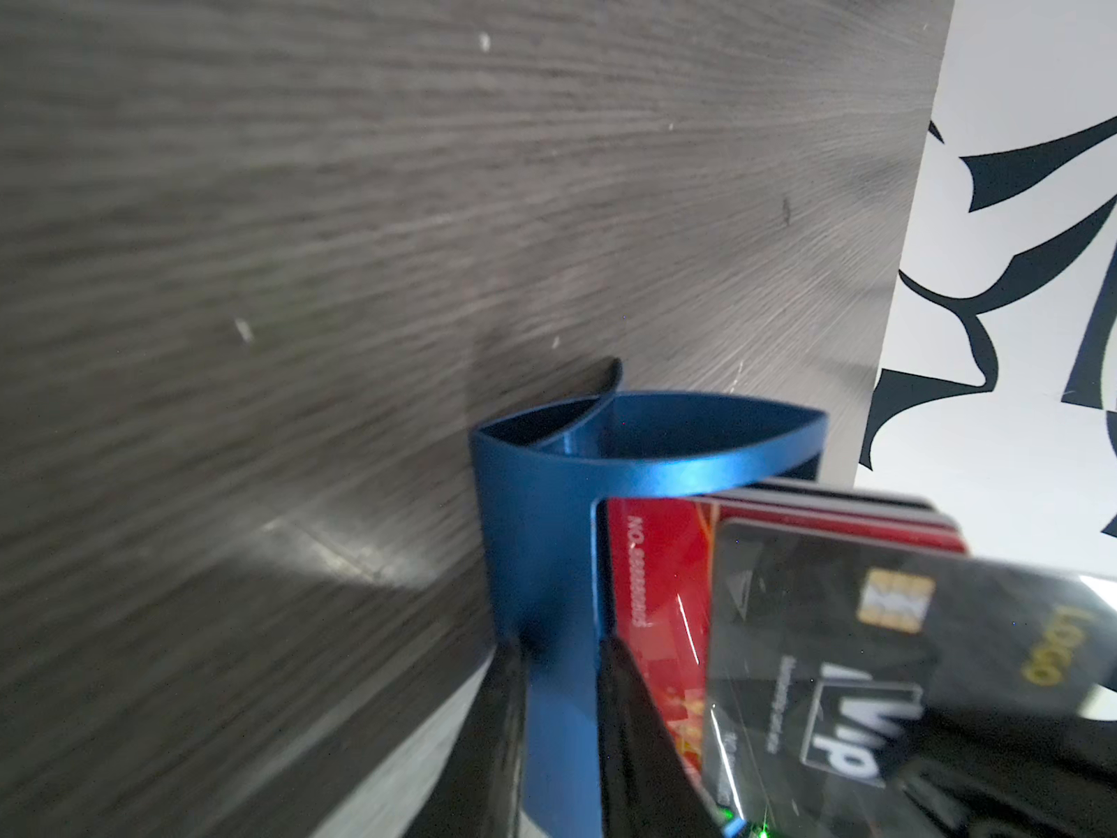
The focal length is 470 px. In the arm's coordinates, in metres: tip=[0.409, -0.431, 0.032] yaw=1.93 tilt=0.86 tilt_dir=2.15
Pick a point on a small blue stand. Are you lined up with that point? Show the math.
Small blue stand: at (570, 464)
Going straight down, the gripper lands at: (510, 646)
Error right in the image: about -0.007 m (measured parallel to the ground, though from here the point appears right of the landing spot)
Error up in the image: about 0.049 m
Image right, in the arm's axes = (cos(yaw), sin(yaw)) = (cos(1.93), sin(1.93)) = (-0.352, 0.936)
Image up, in the arm's axes = (-sin(yaw), cos(yaw)) = (-0.936, -0.352)
Move = error right * image right + error up * image up = -0.007 * (-0.352, 0.936) + 0.049 * (-0.936, -0.352) = (-0.043, -0.024) m
Target = tip + move = (0.409, -0.431) + (-0.043, -0.024) = (0.366, -0.455) m
Length of the move = sqrt((-0.043)^2 + (-0.024)^2) = 0.049 m
Lined up (within 0.02 m)? 0.049 >= 0.02, so no
